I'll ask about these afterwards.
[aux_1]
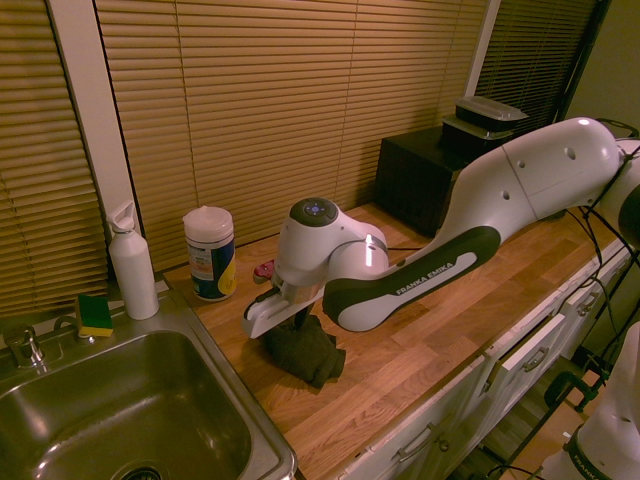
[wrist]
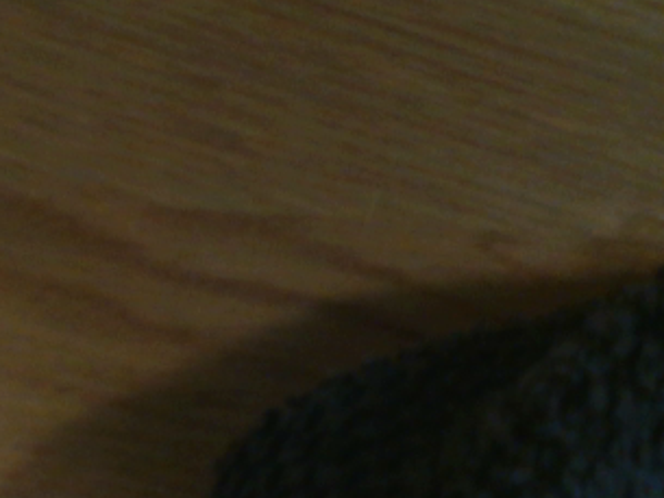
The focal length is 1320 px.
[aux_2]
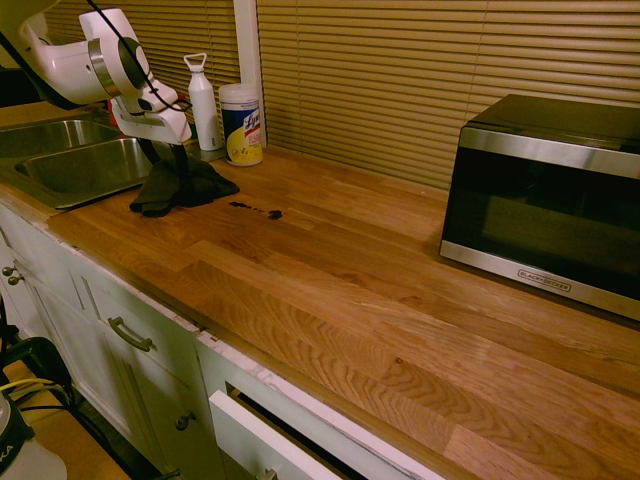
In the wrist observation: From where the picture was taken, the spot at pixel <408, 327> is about 21.7 cm away.
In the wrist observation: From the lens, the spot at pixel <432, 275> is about 22.0 cm away.
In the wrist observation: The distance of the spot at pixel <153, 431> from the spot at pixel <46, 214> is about 4.1 cm.
